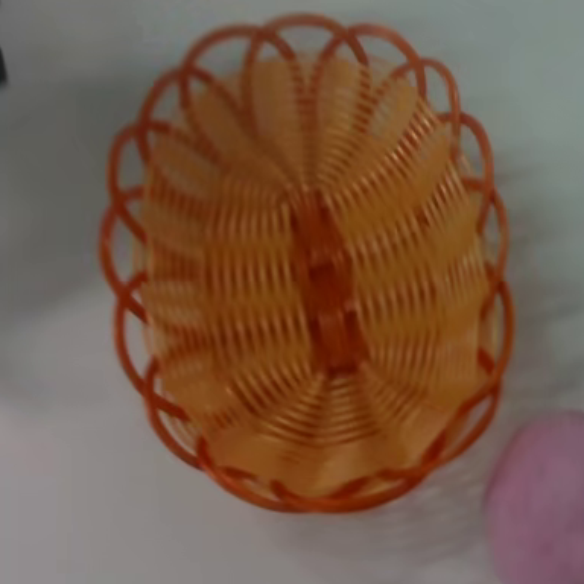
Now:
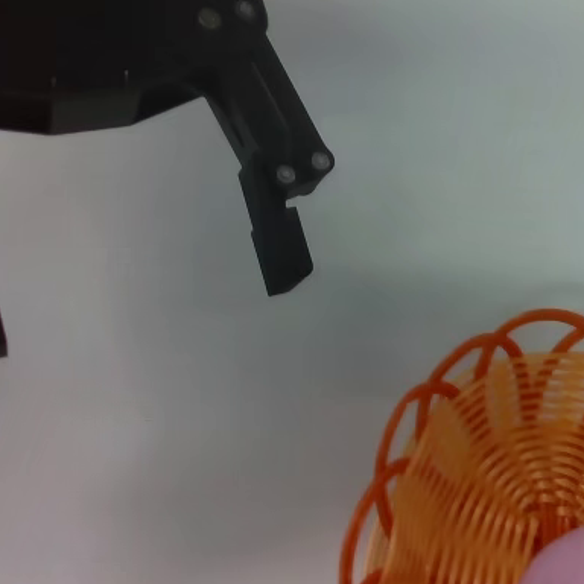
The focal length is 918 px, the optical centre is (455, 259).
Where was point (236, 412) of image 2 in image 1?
[14, 224]
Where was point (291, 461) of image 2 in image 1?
[73, 242]
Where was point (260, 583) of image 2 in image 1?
[76, 336]
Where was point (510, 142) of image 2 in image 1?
out of view
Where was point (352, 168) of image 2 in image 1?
[54, 1]
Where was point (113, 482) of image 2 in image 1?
out of view
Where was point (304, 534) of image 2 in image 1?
[102, 289]
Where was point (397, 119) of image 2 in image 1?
out of view
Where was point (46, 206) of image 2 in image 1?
out of view
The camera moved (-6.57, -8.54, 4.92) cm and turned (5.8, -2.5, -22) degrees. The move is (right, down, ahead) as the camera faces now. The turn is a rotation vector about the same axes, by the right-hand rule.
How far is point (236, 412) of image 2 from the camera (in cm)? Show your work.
Match in image 1: (14, 224)
Lens distortion: small
Corrected for the turn = (14, 224) rotated by (-5.8, 2.5, 22) degrees = (91, 163)
Shift in y = 163 − 412 = -249 px
Pixels from centre = 163 − 259 = -96 px
Depth = (focal length × move down − pixels from centre × move ahead) ÷ shift = (918 × (-8.54) − (-96) × 4.92) ÷ (-249) = (-7839.72 − (-472.32)) ÷ (-249) = -7367.4 ÷ (-249) = 29.6 cm
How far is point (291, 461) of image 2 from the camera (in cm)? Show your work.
Match in image 1: (73, 242)
Lens distortion: small
Corrected for the turn = (73, 242) rotated by (-5.8, 2.5, 22) degrees = (136, 201)
Shift in y = 201 − 461 = -260 px
Pixels from centre = 201 − 259 = -58 px
Depth = (focal length × move down − pixels from centre × move ahead) ÷ shift = (918 × (-8.54) − (-58) × 4.92) ÷ (-260) = (-7839.72 − (-285.36)) ÷ (-260) = -7554.36 ÷ (-260) = 29.1 cm
